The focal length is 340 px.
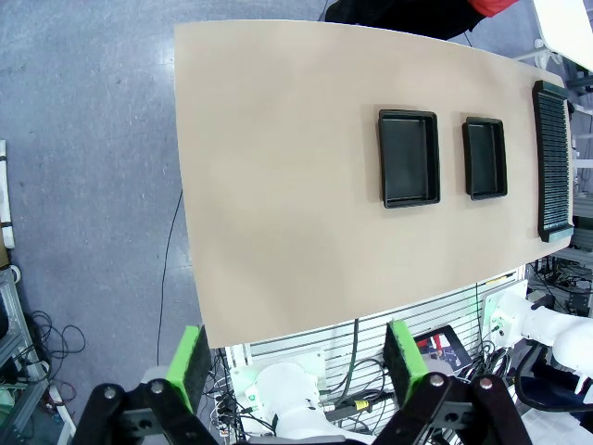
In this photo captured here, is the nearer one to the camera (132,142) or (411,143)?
(411,143)

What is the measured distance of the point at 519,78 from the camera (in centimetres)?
73.0

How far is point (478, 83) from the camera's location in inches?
26.97

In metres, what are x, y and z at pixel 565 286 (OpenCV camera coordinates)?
(2.177, 0.475, 2.047)

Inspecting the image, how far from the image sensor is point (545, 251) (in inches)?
33.60

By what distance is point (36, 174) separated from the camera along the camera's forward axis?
115.1 cm

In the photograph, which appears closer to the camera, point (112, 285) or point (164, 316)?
point (112, 285)

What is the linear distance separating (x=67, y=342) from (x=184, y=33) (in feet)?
4.961

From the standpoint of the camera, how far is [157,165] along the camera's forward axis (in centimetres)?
131.8

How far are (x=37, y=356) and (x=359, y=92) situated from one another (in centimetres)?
172.9

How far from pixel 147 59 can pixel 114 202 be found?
638 mm

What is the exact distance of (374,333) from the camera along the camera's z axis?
85.0cm

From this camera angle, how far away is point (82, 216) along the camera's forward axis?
49.26 inches

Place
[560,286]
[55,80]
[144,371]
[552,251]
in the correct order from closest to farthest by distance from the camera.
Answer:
[552,251], [55,80], [144,371], [560,286]

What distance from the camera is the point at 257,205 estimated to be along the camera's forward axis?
0.574m

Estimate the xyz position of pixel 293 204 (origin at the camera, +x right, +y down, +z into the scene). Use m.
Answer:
(-0.006, -0.040, 0.592)

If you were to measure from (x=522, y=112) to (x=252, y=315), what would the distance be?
87.3 centimetres

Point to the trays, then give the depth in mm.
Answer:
[409, 157], 650 mm
